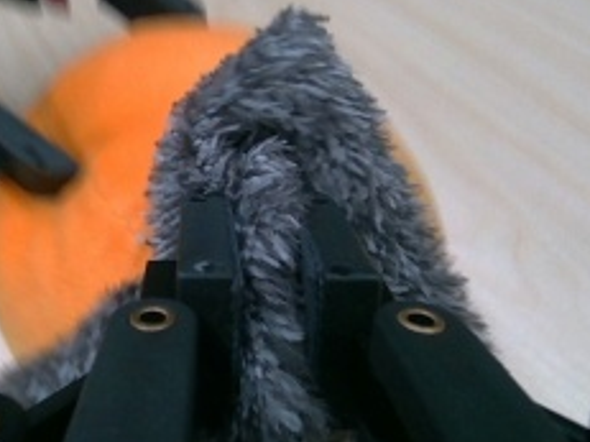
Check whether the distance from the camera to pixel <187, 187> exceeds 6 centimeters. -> yes
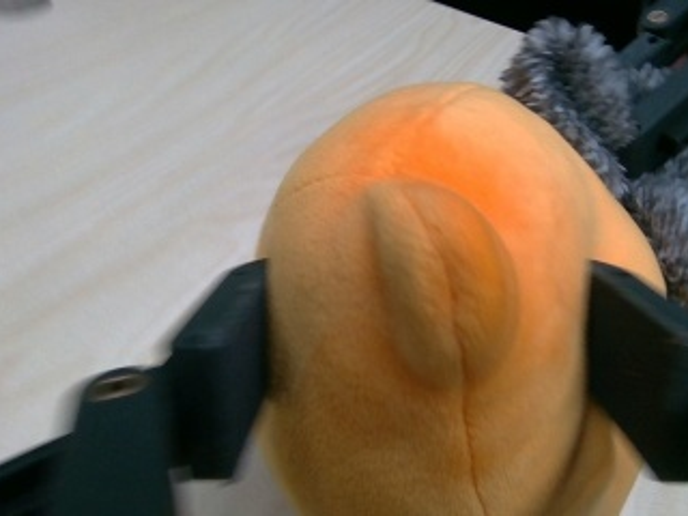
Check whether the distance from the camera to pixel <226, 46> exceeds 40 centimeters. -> no
